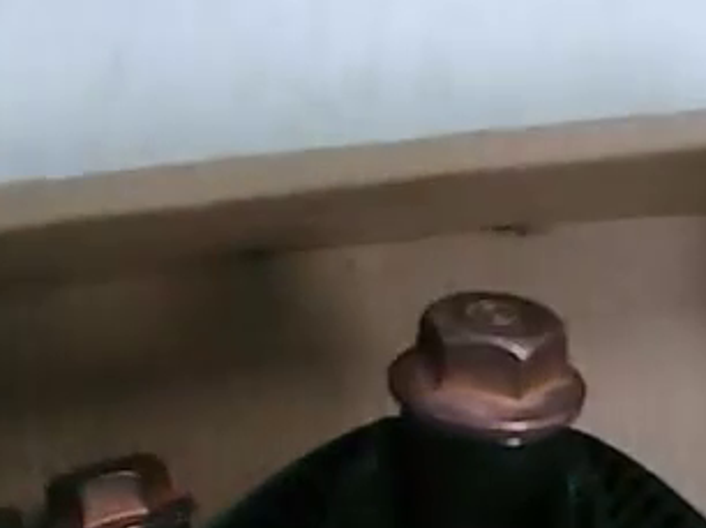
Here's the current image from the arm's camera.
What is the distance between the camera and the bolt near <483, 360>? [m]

Roughly 0.116 metres

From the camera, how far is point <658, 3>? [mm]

Roughly 181 millimetres

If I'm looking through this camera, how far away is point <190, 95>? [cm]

Roughly 17.7 centimetres

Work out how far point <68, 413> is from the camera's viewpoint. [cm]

Roughly 16.8 centimetres

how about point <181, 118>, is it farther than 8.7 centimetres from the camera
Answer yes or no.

Yes

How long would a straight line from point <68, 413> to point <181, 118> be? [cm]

Roughly 5.0 centimetres

